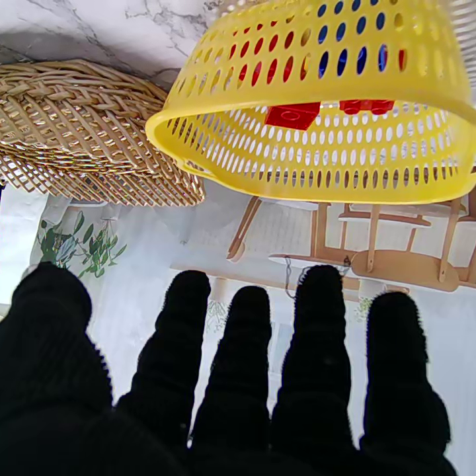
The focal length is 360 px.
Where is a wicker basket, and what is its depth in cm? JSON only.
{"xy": [57, 127], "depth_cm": 24.3}
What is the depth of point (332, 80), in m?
0.130
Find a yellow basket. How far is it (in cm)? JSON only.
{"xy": [334, 125], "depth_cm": 26.6}
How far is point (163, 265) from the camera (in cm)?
83.6
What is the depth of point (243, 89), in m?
0.146
